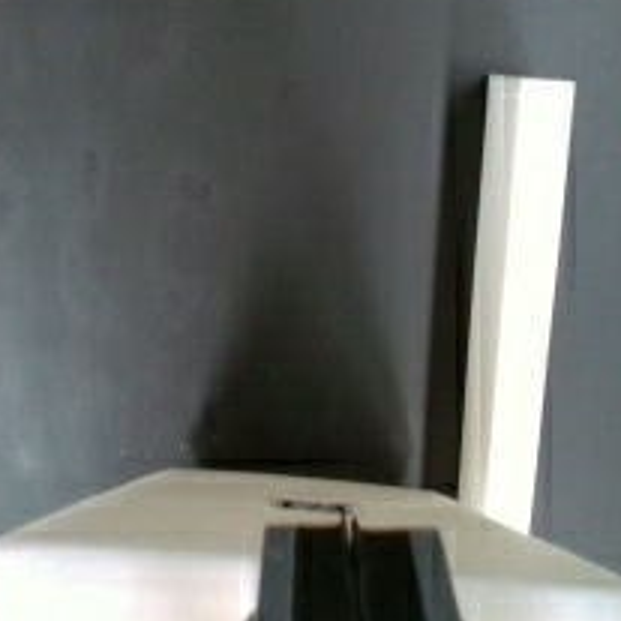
- distance from camera to the surface at (301, 211): 21 centimeters.
- the surface at (451, 385) depth value: 22 centimeters.
- line length the surface at (451, 385) to the surface at (301, 211): 8 centimeters.
- est. distance the surface at (91, 247) to the surface at (556, 55): 20 centimeters.
- the surface at (556, 55) distance from viewpoint: 20 centimeters.
